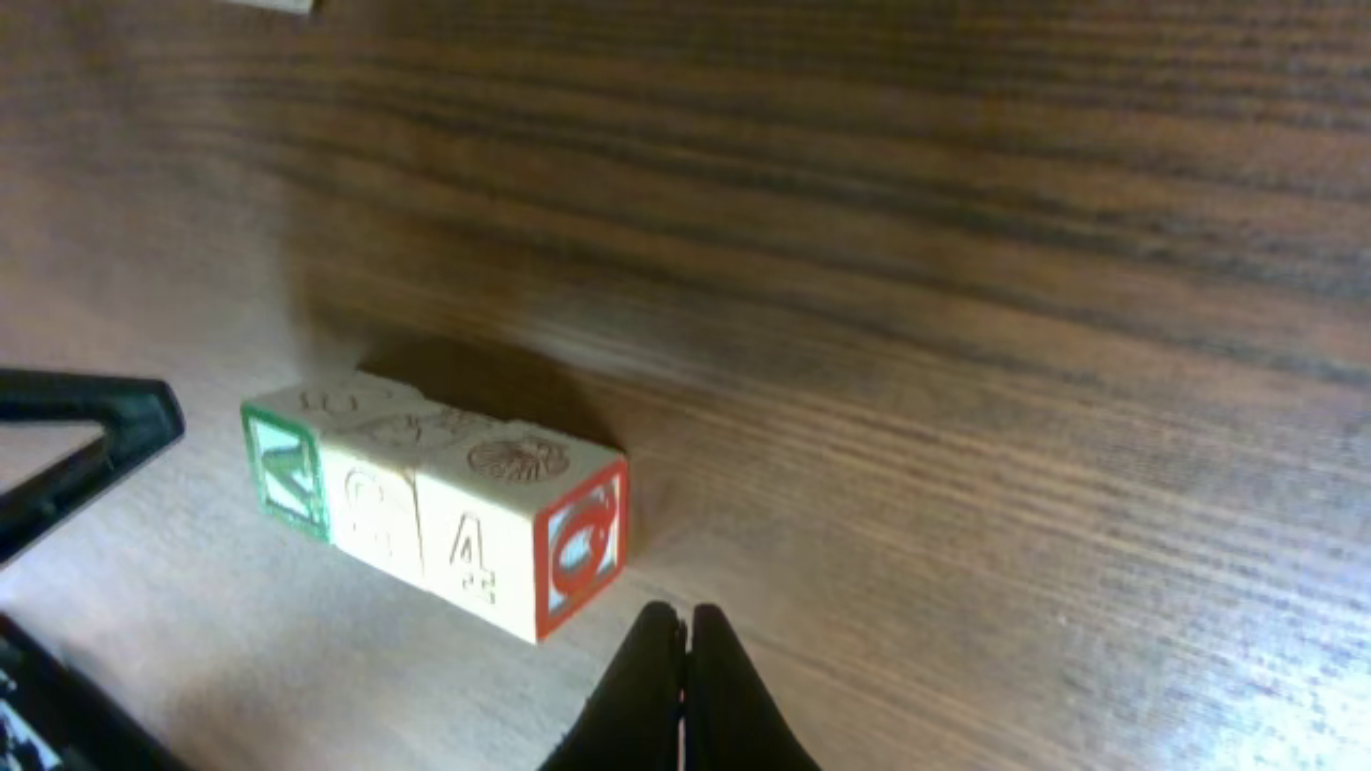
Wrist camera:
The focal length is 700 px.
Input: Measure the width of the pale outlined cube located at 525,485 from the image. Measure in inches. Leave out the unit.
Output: 1.6
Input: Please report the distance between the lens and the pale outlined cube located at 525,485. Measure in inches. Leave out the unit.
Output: 5.1
